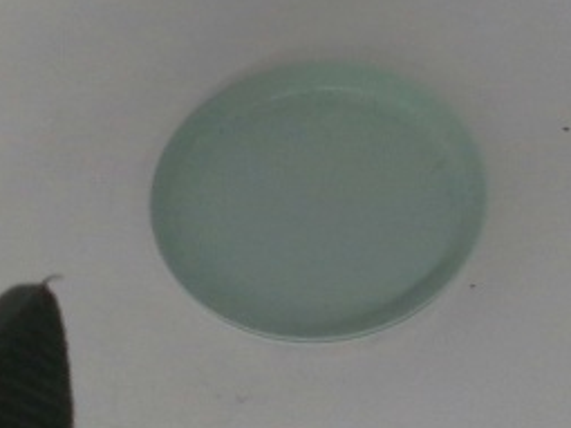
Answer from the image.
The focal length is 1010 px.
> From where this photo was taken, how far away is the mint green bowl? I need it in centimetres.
57.0 cm.
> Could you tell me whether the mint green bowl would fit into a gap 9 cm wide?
No.
